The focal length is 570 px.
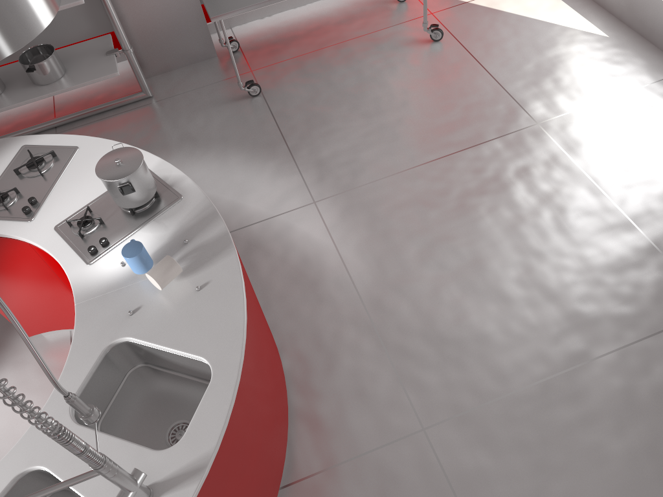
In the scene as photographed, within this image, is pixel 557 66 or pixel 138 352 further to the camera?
pixel 557 66

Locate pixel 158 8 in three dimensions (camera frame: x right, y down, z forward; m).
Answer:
(-1.24, -1.72, 4.12)

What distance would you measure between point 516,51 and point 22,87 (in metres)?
3.42

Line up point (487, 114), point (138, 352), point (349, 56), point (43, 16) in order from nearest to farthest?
point (43, 16) < point (138, 352) < point (487, 114) < point (349, 56)

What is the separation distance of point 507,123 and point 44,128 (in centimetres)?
326

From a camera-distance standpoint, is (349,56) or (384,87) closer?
(384,87)

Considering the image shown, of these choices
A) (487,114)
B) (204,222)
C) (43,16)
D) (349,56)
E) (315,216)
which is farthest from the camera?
(349,56)

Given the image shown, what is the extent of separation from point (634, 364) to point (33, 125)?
13.5 ft

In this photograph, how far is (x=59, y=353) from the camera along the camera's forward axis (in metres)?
3.00

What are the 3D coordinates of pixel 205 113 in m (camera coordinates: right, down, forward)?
(-0.90, -0.97, 4.11)

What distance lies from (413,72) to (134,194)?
254 centimetres

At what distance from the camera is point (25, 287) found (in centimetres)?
267

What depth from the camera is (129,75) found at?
4537 millimetres

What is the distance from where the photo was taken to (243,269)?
2.19 metres

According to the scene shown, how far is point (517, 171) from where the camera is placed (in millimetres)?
3388

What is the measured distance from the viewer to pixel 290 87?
4.18 metres

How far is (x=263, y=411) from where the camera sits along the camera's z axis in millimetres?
2091

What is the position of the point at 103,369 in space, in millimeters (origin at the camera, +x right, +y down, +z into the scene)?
(-775, 410, 1949)

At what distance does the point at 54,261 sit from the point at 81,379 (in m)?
0.66

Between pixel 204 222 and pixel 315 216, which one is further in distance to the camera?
pixel 315 216

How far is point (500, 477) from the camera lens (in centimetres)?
236

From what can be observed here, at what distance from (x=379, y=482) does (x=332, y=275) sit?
3.61 ft

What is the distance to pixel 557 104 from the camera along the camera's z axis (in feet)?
12.1
